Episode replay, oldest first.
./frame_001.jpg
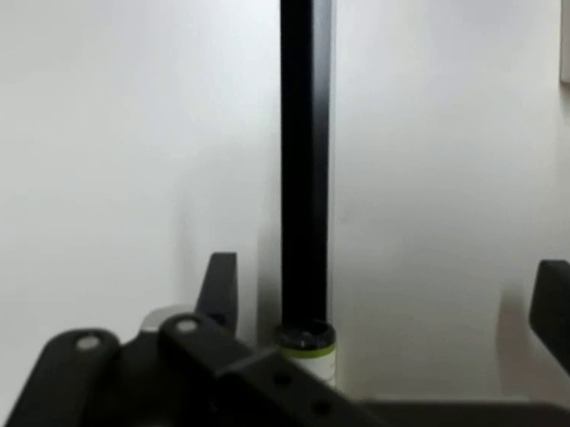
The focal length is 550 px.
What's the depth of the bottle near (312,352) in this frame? 205 mm
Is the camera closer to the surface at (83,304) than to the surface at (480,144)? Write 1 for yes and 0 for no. 0
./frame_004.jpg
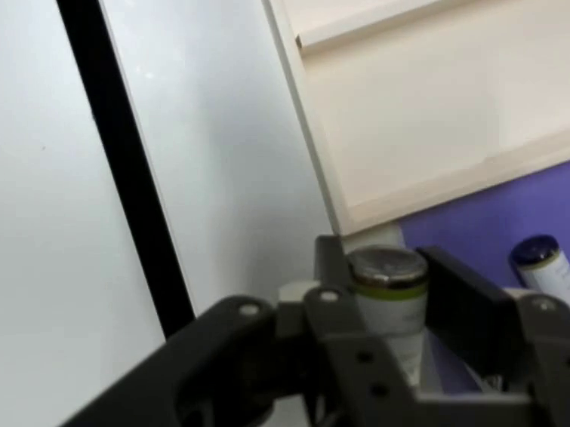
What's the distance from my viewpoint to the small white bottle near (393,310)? 156 mm
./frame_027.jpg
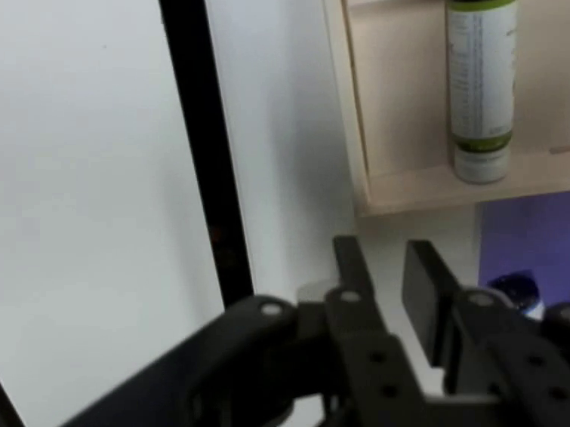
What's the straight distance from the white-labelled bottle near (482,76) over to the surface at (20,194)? 222 mm
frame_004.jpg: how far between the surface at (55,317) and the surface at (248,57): 163 mm
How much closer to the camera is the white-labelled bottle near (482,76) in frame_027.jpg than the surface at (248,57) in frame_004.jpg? 52 mm
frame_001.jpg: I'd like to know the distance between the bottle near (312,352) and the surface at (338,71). 104 mm
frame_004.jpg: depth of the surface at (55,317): 282 mm
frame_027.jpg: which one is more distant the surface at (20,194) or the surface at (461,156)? the surface at (20,194)
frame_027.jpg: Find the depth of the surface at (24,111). 252 mm
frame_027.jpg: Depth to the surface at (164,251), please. 291 mm
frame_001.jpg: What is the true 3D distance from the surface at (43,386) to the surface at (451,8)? 175 mm
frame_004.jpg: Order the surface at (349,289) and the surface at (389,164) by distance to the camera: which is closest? the surface at (349,289)
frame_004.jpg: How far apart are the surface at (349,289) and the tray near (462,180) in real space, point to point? 167 mm
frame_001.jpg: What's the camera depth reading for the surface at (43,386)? 95 mm
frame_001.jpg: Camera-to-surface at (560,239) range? 205 mm
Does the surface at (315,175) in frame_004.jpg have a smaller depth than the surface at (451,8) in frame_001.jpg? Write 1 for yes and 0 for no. 0
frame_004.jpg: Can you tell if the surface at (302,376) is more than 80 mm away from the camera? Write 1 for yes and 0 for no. 1
